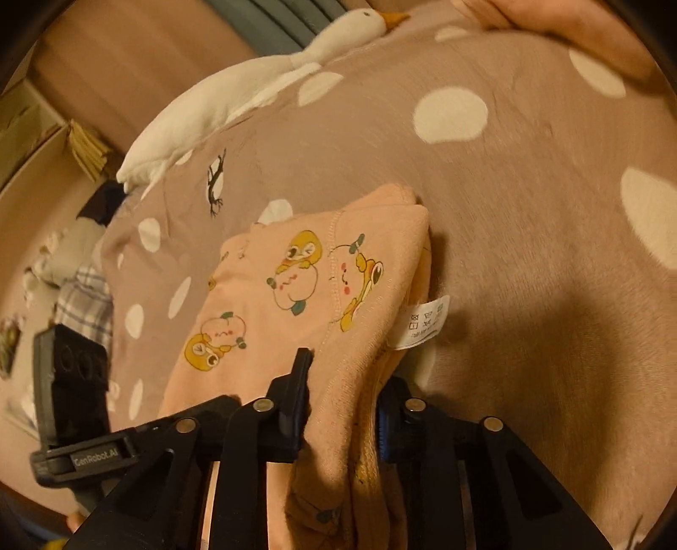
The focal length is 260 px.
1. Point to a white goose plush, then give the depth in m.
(x=237, y=97), 0.399 m
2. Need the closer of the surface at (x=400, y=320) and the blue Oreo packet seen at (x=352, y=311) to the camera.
Not visible
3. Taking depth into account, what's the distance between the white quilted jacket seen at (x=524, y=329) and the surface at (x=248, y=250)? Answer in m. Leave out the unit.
White quilted jacket not found
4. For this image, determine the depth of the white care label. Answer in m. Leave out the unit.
0.090
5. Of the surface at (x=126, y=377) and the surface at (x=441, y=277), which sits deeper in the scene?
surface at (x=126, y=377)
